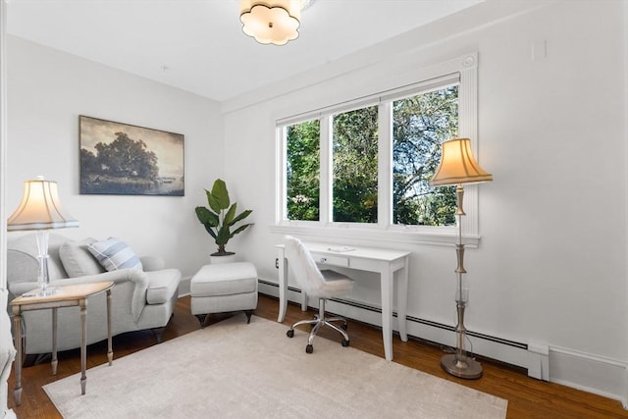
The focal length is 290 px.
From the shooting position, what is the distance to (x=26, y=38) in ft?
8.70

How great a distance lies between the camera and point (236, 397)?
1.78m

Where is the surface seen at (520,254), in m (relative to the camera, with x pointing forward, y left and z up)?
(2.09, -1.50, -0.33)

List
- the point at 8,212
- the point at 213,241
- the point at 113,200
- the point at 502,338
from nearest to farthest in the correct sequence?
the point at 502,338, the point at 8,212, the point at 113,200, the point at 213,241

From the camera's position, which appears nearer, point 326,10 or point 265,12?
point 265,12

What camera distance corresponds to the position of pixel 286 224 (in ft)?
12.1

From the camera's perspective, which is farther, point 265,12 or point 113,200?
point 113,200

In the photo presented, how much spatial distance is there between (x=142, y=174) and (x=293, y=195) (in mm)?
1833

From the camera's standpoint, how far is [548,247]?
1.99 m

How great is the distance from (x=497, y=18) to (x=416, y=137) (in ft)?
3.33

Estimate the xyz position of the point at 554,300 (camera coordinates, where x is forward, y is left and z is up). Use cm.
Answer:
(196, -165, -62)

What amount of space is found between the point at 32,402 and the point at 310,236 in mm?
2448

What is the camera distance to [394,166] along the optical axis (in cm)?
281

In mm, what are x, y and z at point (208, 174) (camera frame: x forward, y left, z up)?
(4195, 1539, 515)

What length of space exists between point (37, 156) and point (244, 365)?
2.76 metres

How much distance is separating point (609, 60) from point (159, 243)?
446 centimetres

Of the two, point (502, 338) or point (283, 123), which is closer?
point (502, 338)

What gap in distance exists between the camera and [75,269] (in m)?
2.39

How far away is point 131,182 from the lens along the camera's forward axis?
337 centimetres

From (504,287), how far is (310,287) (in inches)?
58.1

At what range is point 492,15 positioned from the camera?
2.16 metres

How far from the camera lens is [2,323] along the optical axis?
119 centimetres

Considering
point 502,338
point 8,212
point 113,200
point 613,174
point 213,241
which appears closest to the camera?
point 613,174
